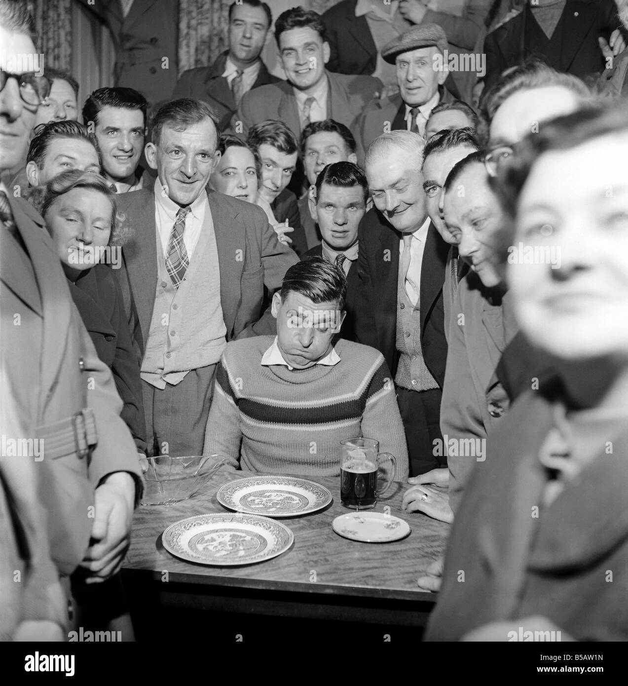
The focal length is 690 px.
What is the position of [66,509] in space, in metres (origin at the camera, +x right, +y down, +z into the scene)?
(-0.41, 0.27, 1.15)

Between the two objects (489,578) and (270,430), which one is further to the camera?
(270,430)

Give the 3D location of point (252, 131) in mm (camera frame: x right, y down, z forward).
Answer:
(-300, -1028, 3379)

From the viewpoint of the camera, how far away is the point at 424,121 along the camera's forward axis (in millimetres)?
3213

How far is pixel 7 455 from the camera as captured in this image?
1095mm

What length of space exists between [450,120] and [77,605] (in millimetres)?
2379

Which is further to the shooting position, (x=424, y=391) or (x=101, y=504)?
(x=424, y=391)

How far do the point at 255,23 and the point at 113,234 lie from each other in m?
2.42

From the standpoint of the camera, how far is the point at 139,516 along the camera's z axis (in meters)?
1.80

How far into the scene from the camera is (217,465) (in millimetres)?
2027

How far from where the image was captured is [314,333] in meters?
2.32

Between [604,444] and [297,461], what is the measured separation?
1.49 metres

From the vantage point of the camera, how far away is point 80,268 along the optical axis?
1.59 metres

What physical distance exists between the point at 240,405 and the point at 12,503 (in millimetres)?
1343

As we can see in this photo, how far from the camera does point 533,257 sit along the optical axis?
38.6 inches

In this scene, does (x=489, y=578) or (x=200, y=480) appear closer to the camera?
(x=489, y=578)

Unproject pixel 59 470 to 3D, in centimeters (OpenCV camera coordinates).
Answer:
(-42, 21, 115)

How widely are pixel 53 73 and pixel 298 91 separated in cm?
122

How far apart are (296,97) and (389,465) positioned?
2.39 meters

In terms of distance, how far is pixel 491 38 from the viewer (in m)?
3.14

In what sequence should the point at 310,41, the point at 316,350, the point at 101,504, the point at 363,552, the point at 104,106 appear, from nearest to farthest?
the point at 101,504
the point at 363,552
the point at 316,350
the point at 104,106
the point at 310,41

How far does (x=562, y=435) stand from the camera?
0.99 m

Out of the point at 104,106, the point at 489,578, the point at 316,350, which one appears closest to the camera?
the point at 489,578
